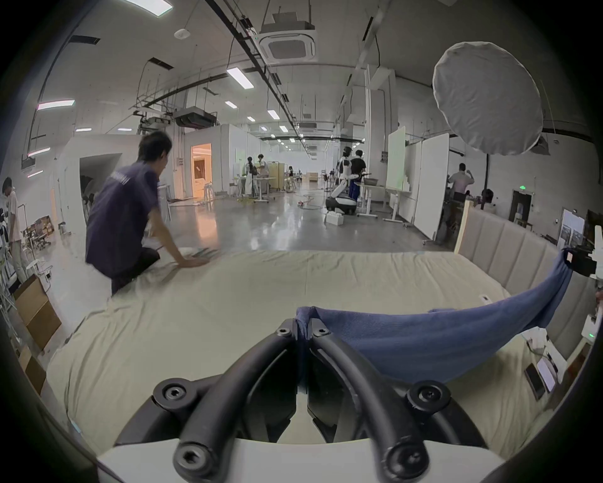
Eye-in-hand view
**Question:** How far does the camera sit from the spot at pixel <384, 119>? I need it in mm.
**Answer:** Approx. 4575mm.

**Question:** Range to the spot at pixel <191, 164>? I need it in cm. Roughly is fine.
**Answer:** Approx. 598cm.

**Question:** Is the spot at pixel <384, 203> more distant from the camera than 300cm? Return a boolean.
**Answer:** True

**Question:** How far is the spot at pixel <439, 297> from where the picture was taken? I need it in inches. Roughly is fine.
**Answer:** Approx. 23in.

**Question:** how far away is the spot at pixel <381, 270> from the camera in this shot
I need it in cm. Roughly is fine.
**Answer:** Approx. 81cm.

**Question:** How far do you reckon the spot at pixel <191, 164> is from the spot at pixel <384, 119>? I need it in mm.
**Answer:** Approx. 7413mm.

